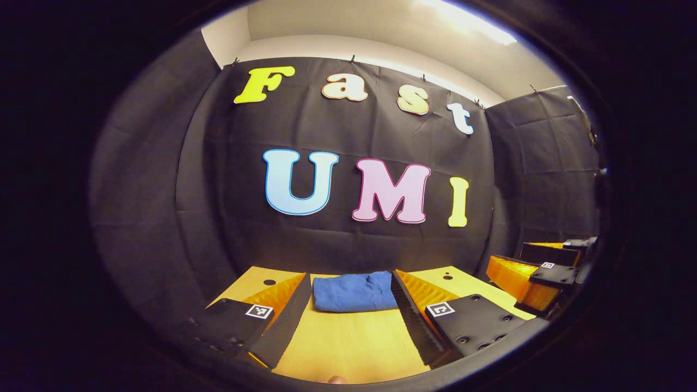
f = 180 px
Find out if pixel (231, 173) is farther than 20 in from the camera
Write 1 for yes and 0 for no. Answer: 1
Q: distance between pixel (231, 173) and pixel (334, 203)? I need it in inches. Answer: About 22.3 in, straight-line.
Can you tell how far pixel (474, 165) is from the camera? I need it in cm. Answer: I'd estimate 102.4 cm.
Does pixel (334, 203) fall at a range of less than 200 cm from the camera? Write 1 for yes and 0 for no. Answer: 1
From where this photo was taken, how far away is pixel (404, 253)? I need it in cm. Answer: It's 89.1 cm away.
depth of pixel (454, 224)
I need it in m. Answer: Pixel (454, 224) sits about 0.940 m away.
